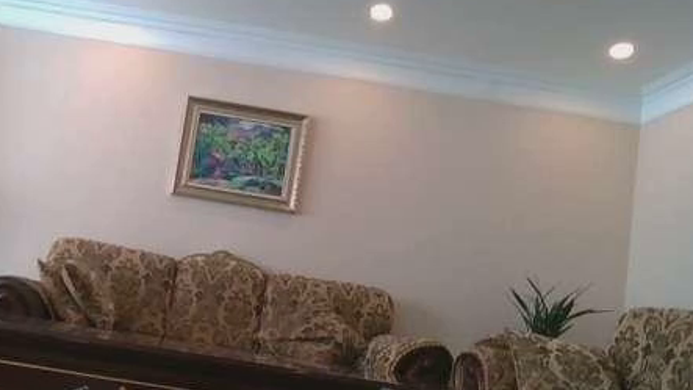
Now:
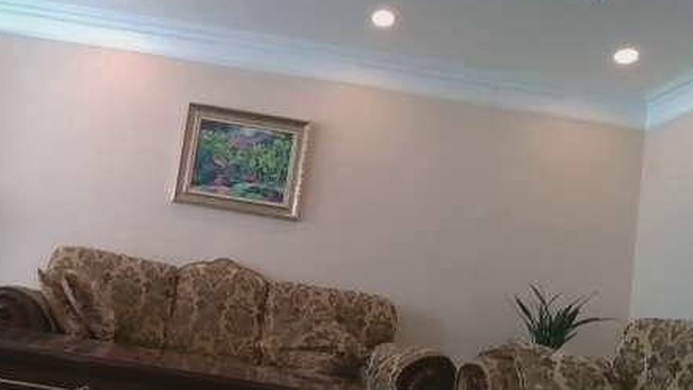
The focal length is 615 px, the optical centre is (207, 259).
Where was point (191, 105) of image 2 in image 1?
[190, 99]
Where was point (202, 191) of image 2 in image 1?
[201, 184]
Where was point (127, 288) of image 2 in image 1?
[126, 280]
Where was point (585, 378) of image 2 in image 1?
[580, 366]
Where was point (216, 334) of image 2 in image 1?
[215, 325]
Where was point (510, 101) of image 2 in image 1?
[507, 95]
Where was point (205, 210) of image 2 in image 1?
[204, 203]
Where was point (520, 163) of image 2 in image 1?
[516, 157]
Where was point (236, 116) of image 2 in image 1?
[235, 110]
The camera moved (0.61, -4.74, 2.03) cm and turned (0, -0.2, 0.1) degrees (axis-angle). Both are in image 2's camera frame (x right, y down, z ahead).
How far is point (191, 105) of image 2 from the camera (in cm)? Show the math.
In image 1: (190, 99)
Lens distortion: small
With the camera's turn undone = (190, 99) rotated by (0, 0.2, -0.1) degrees = (192, 99)
Parallax in y = 99 - 105 = -6 px, too small to triangulate
Depth ~ 387.6 cm
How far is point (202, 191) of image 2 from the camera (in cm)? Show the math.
In image 1: (201, 184)
Lens distortion: small
With the camera's turn undone = (201, 184) rotated by (0, 0.2, -0.1) degrees = (203, 184)
Parallax in y = 184 - 191 = -7 px, too small to triangulate
Depth ~ 383.5 cm
